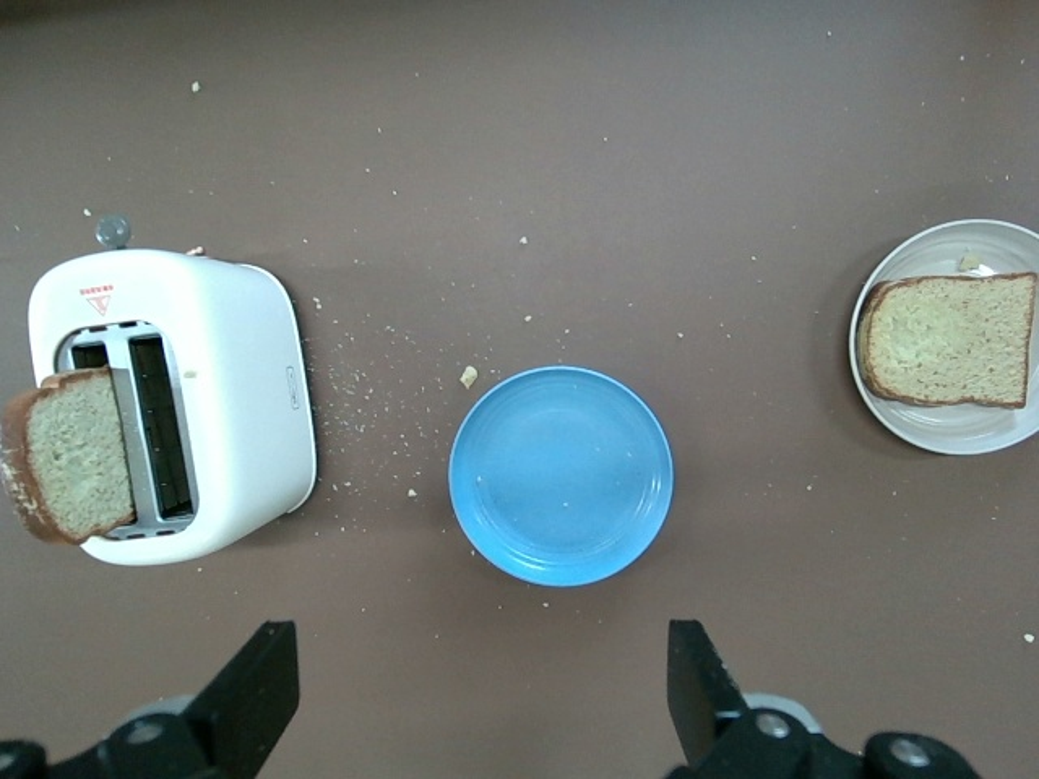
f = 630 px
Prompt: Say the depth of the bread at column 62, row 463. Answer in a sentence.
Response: Looking through the camera, the bread at column 62, row 463 is about 38.3 centimetres away.

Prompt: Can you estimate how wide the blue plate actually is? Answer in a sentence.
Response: The width across the blue plate works out to 19.6 centimetres.

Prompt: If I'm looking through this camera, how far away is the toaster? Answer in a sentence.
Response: In this image, the depth of the toaster is roughly 42.4 centimetres.

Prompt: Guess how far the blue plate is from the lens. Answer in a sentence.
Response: Judging by eye, the blue plate is 57.3 centimetres from the camera.

